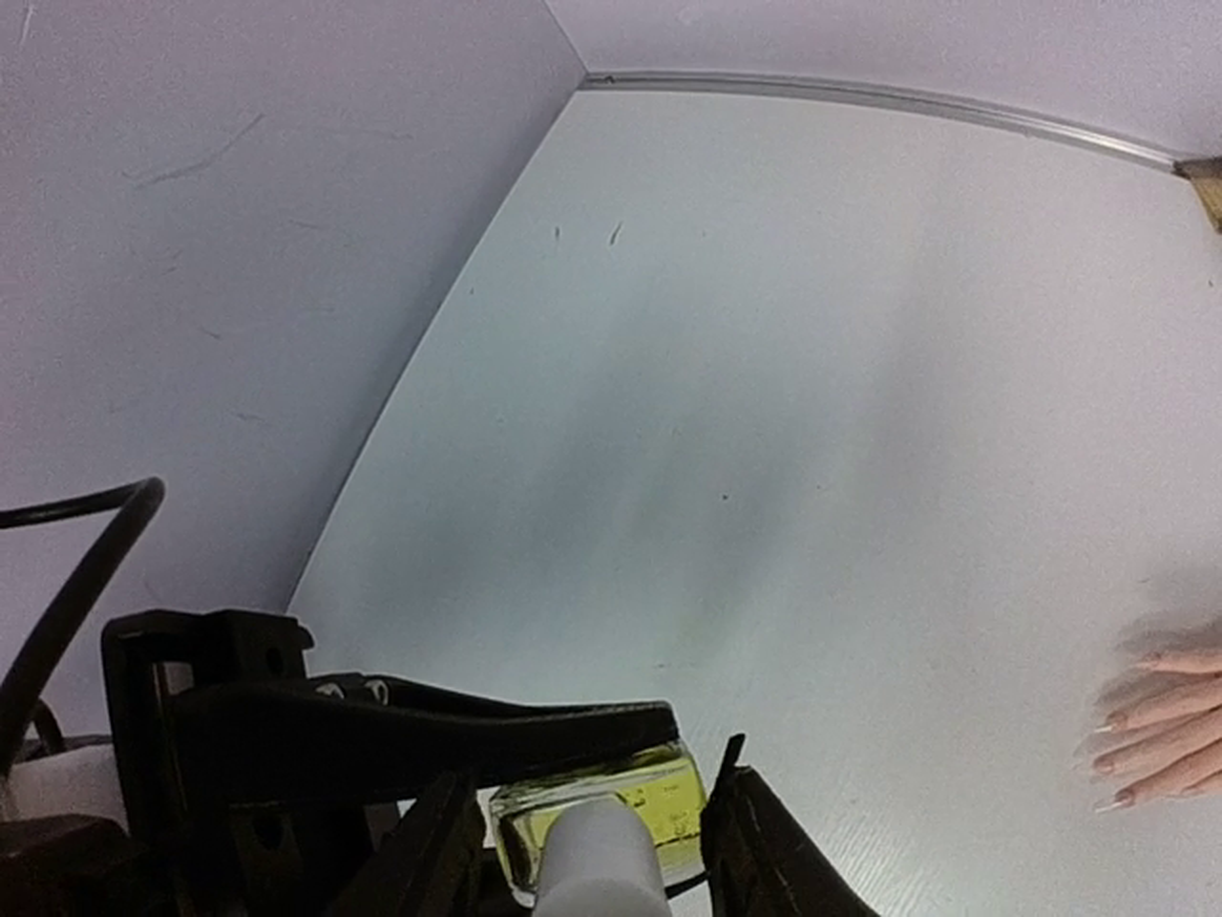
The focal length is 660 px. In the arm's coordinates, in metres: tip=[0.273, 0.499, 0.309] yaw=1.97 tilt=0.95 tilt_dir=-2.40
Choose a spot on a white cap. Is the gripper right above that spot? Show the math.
White cap: at (602, 868)
Spot straight below the gripper: (823, 733)
Error right in the picture ≈ 0.009 m (as if seen from straight overhead; perspective puts the point's pixel left of the landing spot)
Error up in the picture ≈ -0.007 m
Picture right, in the arm's axes = (cos(yaw), sin(yaw)) = (cos(1.97), sin(1.97)) = (-0.389, 0.921)
Picture up, in the arm's axes = (-sin(yaw), cos(yaw)) = (-0.921, -0.389)
Move = error right × picture right + error up × picture up = 0.009 × (-0.389, 0.921) + (-0.007) × (-0.921, -0.389) = (0.003, 0.011) m
Target = tip + move = (0.273, 0.499) + (0.003, 0.011) = (0.276, 0.510) m
Distance to move = √(0.003² + 0.011²) = 0.011 m
Lined up (within 0.02 m)? 0.011 < 0.02, so yes
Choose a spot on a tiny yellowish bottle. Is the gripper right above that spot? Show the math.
Tiny yellowish bottle: at (640, 795)
Spot straight below the gripper: (823, 733)
Error right in the picture ≈ 0.001 m
Error up in the picture ≈ -0.002 m
Picture right, in the arm's axes = (cos(yaw), sin(yaw)) = (cos(1.97), sin(1.97)) = (-0.389, 0.921)
Picture up, in the arm's axes = (-sin(yaw), cos(yaw)) = (-0.921, -0.389)
Move = error right × picture right + error up × picture up = 0.001 × (-0.389, 0.921) + (-0.002) × (-0.921, -0.389) = (0.001, 0.002) m
Target = tip + move = (0.273, 0.499) + (0.001, 0.002) = (0.274, 0.501) m
Distance to move = √(0.001² + 0.002²) = 0.002 m
Lined up (within 0.02 m)? 0.002 < 0.02, so yes
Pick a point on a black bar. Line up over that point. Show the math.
Black bar: at (421, 723)
Spot straight below the gripper: (823, 733)
Error right in the picture ≈ -0.029 m
Error up in the picture ≈ 0.010 m
Picture right, in the arm's axes = (cos(yaw), sin(yaw)) = (cos(1.97), sin(1.97)) = (-0.389, 0.921)
Picture up, in the arm's axes = (-sin(yaw), cos(yaw)) = (-0.921, -0.389)
Move = error right × picture right + error up × picture up = -0.029 × (-0.389, 0.921) + 0.010 × (-0.921, -0.389) = (0.002, -0.031) m
Target = tip + move = (0.273, 0.499) + (0.002, -0.031) = (0.275, 0.468) m
Distance to move = √(0.002² + (-0.031)²) = 0.031 m
Lined up before the move (within 0.02 m)? 0.031 ≥ 0.02, so no
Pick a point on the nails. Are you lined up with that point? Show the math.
Nails: at (1116, 725)
Spot straight below the gripper: (823, 733)
Error right in the picture ≈ 0.168 m
Error up in the picture ≈ -0.020 m
Picture right, in the arm's axes = (cos(yaw), sin(yaw)) = (cos(1.97), sin(1.97)) = (-0.389, 0.921)
Picture up, in the arm's axes = (-sin(yaw), cos(yaw)) = (-0.921, -0.389)
Move = error right × picture right + error up × picture up = 0.168 × (-0.389, 0.921) + (-0.020) × (-0.921, -0.389) = (-0.047, 0.163) m
Target = tip + move = (0.273, 0.499) + (-0.047, 0.163) = (0.226, 0.662) m
Distance to move = √((-0.047)² + 0.163²) = 0.170 m
Lined up (within 0.02 m)? 0.170 ≥ 0.02, so no
